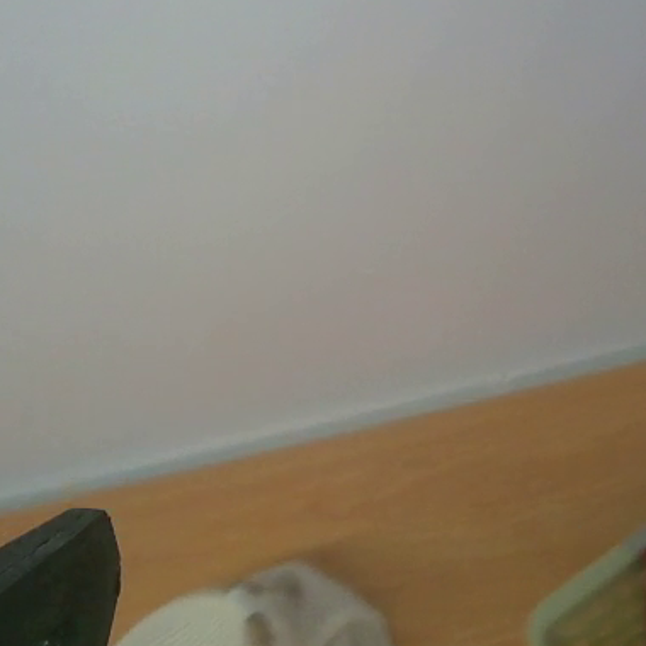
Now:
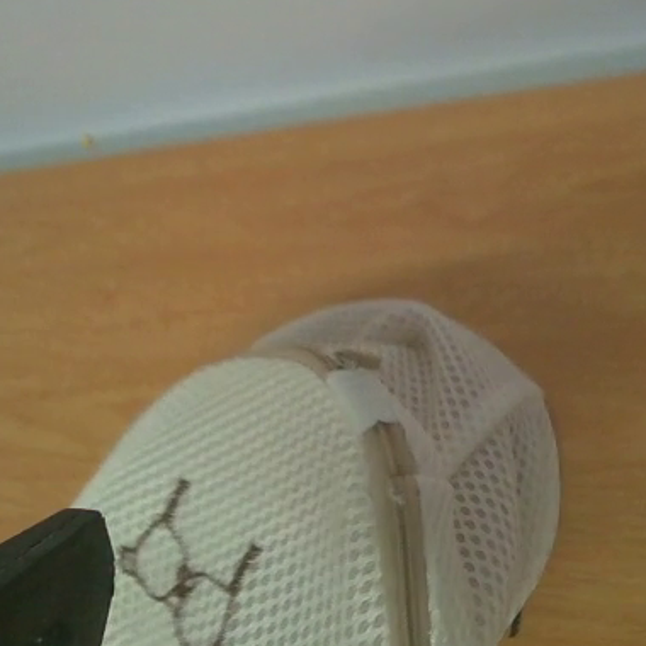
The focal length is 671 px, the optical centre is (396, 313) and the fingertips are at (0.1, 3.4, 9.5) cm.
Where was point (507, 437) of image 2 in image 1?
[344, 645]
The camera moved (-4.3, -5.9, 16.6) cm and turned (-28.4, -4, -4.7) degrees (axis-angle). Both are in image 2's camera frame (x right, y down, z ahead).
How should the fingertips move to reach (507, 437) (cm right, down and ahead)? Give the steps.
In image 1: (344, 645)
Lens distortion: small
Corrected for the turn = (344, 645) rotated by (28.4, 4, 4.7) degrees = (384, 286)
Disparity in y = 286 - 437 = -151 px
Pixels from centre = 286 - 313 = -27 px
Depth = (focal length · move down - pixels from centre · move ahead) / disparity = (671 · (-5.9) - (-27) · 16.6) / (-151) = (-3958.9 - (-448.2)) / (-151) = -3510.7 / (-151) = 23.2 cm
Right of the camera = (x - centre x) · depth / focal length = (507 - 396) · 23.2 / 671 = 3.8 cm
Down from the camera = (y - centre y) · depth / focal length = (437 - 313) · 23.2 / 671 = 4.3 cm
From the fingertips = (right, down, depth) - fingertips = (3.8, 4.3, 23.2) - (0.1, 3.4, 9.5) = (3.7, 0.9, 13.7) cm
Is that point where the fingertips would close? no
